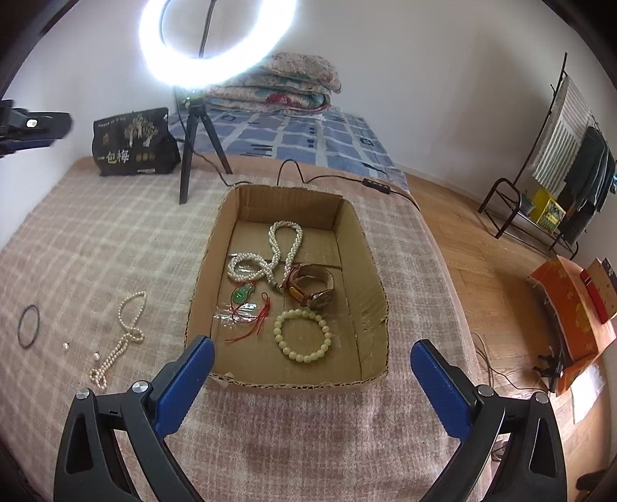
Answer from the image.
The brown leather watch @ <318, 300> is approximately 0.055 metres in width.
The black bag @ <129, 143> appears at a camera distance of 0.352 metres.
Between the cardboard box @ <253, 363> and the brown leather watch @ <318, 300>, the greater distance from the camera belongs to the brown leather watch.
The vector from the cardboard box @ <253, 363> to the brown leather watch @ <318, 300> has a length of 0.096 metres.
